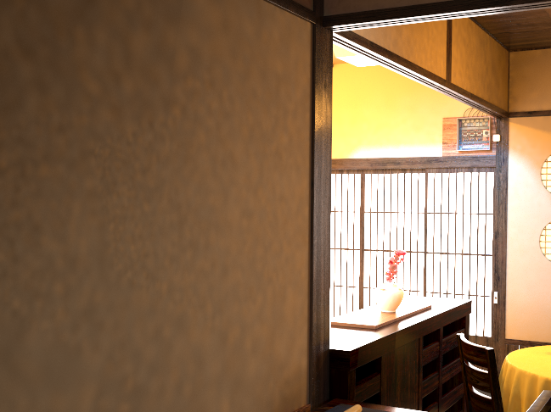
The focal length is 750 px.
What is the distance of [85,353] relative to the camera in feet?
6.90

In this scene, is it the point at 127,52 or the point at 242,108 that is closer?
the point at 127,52

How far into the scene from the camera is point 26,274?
6.29 ft

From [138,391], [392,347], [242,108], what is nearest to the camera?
[138,391]

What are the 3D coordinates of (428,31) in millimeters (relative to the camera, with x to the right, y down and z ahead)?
(960, -1095, 4747)

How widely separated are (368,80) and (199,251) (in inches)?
205

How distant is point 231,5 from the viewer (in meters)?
2.75

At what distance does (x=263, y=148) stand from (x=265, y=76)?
0.93 feet

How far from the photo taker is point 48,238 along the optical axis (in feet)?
6.50

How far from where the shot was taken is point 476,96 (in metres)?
5.79

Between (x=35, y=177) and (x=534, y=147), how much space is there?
18.3 feet

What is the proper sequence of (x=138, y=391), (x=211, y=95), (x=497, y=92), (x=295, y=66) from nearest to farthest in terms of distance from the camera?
(x=138, y=391) < (x=211, y=95) < (x=295, y=66) < (x=497, y=92)

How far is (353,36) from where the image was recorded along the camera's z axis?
12.1 feet

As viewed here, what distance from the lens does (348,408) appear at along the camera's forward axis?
10.4 ft

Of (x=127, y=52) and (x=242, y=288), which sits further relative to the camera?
(x=242, y=288)

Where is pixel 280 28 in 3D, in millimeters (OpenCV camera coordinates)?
(21, -724, 3080)

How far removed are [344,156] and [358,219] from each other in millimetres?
2319

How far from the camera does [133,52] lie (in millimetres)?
2278

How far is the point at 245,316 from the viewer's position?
9.39ft

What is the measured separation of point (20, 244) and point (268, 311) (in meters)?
1.32

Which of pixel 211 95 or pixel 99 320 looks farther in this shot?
pixel 211 95

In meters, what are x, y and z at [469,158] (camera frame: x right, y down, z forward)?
(1.79, -0.43, 6.96)

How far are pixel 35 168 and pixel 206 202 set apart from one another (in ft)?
2.58
